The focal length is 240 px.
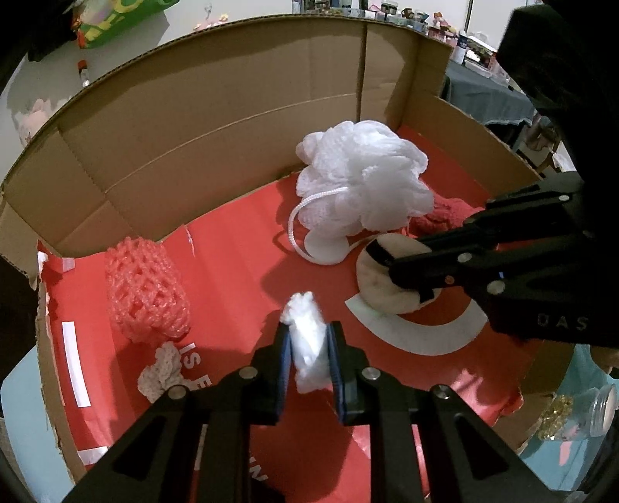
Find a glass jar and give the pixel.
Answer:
(604, 410)

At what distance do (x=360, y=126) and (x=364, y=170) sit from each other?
0.105ft

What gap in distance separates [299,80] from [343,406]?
7.24 inches

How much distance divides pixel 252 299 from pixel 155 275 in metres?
0.062

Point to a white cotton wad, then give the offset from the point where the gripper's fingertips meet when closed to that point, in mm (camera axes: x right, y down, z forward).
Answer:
(306, 348), offset (-2, 3, -23)

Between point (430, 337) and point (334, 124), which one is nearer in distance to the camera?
point (430, 337)

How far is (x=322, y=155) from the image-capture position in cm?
13.6

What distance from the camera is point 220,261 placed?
158 mm

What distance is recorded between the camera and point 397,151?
12.5 centimetres

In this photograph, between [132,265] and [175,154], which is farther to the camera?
[175,154]

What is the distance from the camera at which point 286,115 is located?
5.72 inches

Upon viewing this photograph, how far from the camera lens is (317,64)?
11.8 cm

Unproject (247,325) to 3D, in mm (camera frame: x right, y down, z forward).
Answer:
(-38, 35, 138)

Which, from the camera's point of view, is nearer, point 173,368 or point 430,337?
point 173,368

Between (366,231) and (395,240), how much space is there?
0.136 feet

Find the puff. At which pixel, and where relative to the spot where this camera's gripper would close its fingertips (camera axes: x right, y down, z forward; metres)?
(383, 294), offset (0.044, -0.019, 0.006)

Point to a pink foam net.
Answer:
[147, 286]

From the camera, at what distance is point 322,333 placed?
0.113 m

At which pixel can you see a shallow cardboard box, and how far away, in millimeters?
(194,136), 121 millimeters

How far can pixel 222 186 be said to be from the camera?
16.7 centimetres

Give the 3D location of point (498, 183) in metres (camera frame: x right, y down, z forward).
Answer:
(0.162, -0.073, 0.146)

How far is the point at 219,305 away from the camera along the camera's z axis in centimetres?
14.4
